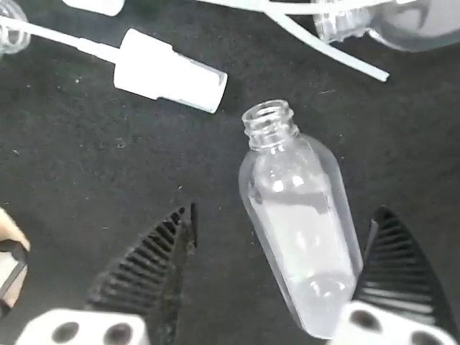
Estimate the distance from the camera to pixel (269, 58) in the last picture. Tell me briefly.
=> Close to 5.4 in.
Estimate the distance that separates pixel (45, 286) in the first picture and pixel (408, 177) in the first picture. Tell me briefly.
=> Approximately 8.6 in.
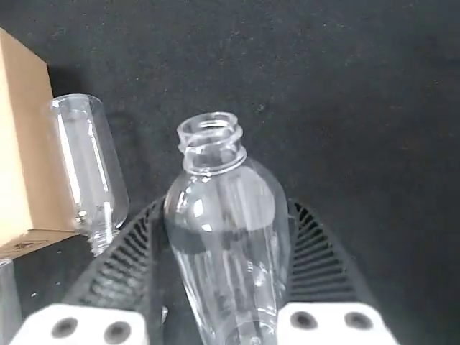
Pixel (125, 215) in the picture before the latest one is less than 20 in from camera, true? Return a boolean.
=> true
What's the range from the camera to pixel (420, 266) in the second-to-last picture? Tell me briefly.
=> Roughly 3.5 in from the viewpoint.
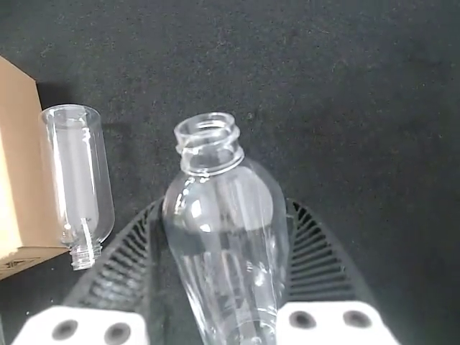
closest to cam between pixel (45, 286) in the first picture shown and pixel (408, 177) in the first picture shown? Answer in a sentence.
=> I'd say pixel (408, 177) in the first picture shown.
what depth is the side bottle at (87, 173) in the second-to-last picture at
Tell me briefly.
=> 8.5 in.
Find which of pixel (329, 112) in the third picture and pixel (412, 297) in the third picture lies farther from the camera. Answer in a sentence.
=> It's pixel (329, 112) in the third picture.
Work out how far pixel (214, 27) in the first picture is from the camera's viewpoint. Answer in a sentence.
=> It's about 5.2 in away.
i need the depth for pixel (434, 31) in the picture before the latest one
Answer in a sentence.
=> Its depth is about 8.9 in.
